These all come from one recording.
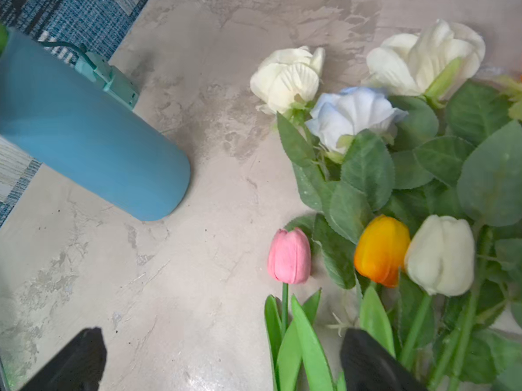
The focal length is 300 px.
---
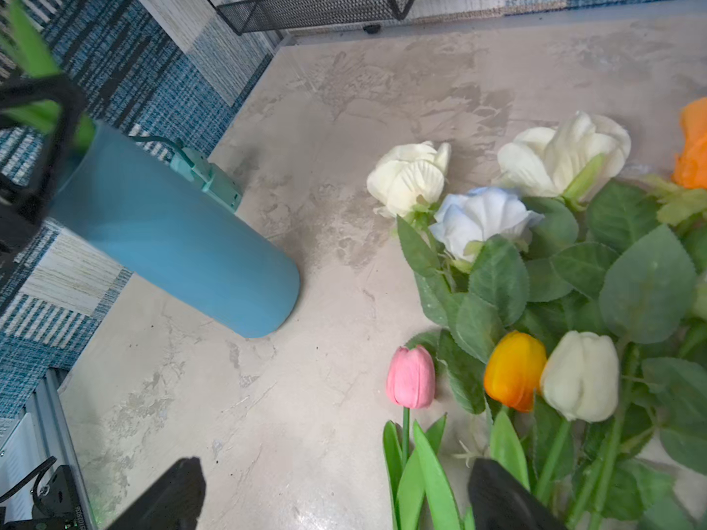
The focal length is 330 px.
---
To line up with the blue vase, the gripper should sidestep left.
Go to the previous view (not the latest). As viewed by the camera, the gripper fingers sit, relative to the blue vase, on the right.
